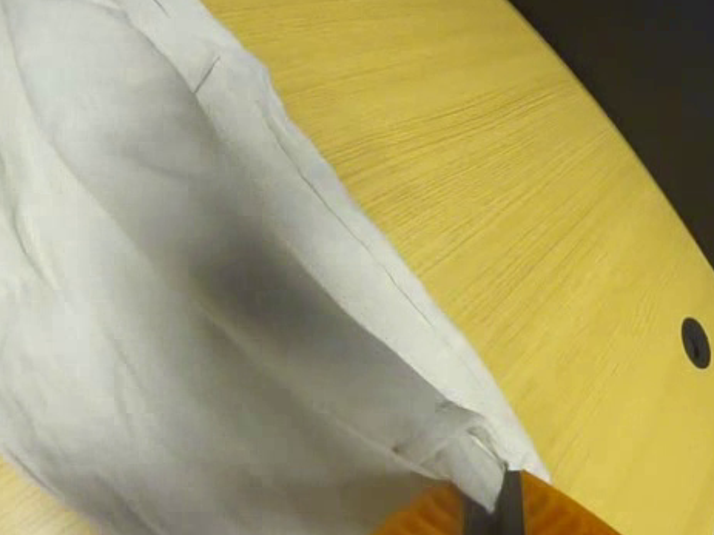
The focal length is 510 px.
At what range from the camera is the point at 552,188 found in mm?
356

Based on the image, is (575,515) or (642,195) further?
(642,195)

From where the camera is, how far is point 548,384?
0.898 ft

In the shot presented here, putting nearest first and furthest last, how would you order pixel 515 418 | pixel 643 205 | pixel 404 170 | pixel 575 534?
pixel 575 534 < pixel 515 418 < pixel 404 170 < pixel 643 205

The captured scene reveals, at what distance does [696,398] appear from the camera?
0.341 meters

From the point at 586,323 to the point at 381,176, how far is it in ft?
0.588

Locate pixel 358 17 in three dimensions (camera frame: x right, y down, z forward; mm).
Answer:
(-11, -215, 337)

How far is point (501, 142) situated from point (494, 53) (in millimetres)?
128

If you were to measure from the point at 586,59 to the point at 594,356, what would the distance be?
34.4cm

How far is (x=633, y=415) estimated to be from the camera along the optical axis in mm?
297

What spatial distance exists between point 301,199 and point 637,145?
0.386 metres

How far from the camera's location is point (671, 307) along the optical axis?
374mm

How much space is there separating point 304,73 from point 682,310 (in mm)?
392

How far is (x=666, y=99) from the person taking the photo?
0.379 metres

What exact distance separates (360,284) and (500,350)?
96 mm

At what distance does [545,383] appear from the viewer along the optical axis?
0.273 metres

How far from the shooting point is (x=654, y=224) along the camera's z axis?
0.415 meters

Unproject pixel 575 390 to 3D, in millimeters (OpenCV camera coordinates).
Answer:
(135, 90, 282)

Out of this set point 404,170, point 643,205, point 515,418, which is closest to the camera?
point 515,418

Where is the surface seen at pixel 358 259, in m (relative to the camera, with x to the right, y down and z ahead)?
(0.001, -0.004, 0.244)

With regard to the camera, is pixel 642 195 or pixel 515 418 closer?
pixel 515 418

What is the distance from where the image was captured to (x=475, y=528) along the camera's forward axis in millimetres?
107

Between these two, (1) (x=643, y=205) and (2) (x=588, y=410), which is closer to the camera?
(2) (x=588, y=410)
